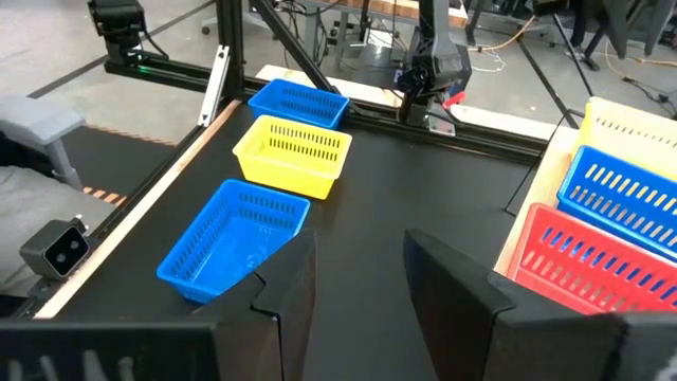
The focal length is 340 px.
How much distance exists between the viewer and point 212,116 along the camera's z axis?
24.94 inches

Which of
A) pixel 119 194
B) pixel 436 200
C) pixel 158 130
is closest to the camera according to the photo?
pixel 436 200

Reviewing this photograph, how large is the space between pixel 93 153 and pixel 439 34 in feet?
6.182

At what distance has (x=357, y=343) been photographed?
0.367 metres

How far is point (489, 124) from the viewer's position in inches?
28.67

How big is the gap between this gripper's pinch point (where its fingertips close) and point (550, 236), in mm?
203

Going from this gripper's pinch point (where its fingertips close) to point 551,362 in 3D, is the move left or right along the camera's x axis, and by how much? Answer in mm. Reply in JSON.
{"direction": "right", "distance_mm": 18}

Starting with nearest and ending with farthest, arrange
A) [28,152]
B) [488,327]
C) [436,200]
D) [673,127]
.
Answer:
[488,327] < [673,127] < [436,200] < [28,152]

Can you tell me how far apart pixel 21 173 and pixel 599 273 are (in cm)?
96.1

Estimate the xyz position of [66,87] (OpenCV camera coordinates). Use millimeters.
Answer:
(-1805, -688, 2280)

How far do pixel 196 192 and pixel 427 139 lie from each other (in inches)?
16.97

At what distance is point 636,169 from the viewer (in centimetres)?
30.7

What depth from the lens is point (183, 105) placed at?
225.8 cm

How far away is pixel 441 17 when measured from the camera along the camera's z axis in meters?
0.564

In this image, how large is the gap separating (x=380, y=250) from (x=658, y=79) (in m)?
4.400

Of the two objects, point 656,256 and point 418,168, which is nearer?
point 656,256

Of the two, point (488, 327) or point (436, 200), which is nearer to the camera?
point (488, 327)

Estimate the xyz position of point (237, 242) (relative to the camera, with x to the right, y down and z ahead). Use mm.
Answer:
(-125, 67, 440)

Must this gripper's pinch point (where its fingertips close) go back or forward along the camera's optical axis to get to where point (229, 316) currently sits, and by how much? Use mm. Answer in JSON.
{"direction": "back", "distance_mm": 52}

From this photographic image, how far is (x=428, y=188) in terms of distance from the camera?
57.2 centimetres

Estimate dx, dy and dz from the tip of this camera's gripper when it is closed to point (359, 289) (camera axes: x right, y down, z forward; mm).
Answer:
(18, 101, 307)

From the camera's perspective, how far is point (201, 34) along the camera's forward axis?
10.242ft

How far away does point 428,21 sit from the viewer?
568mm

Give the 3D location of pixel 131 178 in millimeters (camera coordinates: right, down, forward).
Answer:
(-1003, -58, 1683)

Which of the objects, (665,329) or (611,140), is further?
(611,140)

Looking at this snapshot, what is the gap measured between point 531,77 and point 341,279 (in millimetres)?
3547

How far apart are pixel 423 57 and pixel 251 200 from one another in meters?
0.377
